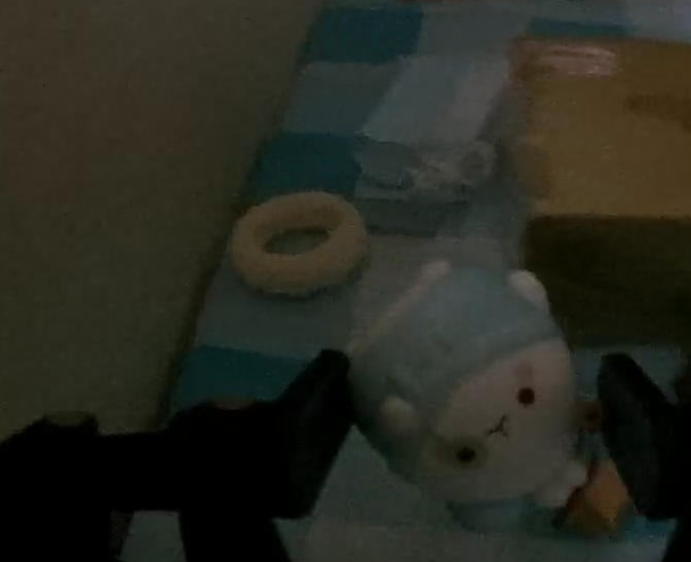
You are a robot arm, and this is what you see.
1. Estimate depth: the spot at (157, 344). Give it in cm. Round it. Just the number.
24
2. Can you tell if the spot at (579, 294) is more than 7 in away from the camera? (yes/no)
Yes
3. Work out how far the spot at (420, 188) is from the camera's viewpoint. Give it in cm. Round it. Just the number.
27
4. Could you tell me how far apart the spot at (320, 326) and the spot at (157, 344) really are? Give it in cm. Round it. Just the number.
6
